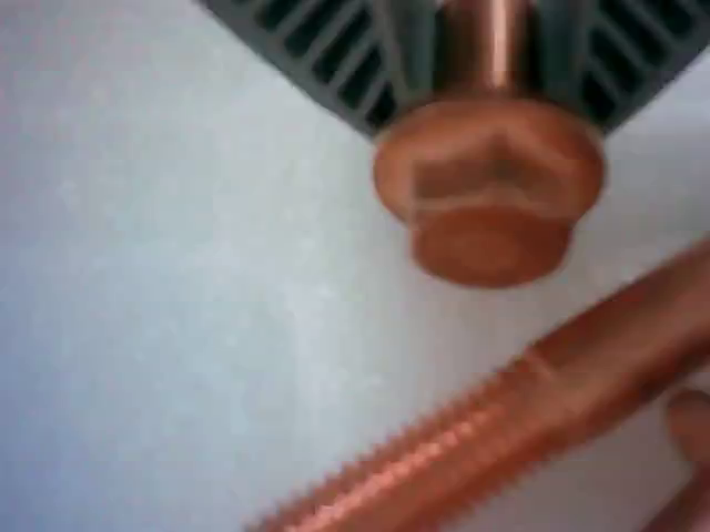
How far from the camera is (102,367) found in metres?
0.153

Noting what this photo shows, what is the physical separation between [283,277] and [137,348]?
0.051m

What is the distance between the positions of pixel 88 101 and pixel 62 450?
116mm

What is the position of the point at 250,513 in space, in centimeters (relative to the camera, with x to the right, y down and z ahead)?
(-3.7, 8.7, 17.7)

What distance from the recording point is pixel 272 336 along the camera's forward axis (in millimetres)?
147

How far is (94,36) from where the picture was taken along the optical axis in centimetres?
11.6

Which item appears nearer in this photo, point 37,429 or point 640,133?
point 640,133

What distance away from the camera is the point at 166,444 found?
0.543ft

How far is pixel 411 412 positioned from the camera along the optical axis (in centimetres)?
15.7

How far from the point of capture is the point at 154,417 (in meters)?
0.161

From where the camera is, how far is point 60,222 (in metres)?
0.134

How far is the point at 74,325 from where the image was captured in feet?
0.484

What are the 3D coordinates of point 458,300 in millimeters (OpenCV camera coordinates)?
(29, 10, 140)

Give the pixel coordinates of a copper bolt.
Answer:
(488, 194)

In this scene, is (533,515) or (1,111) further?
(533,515)
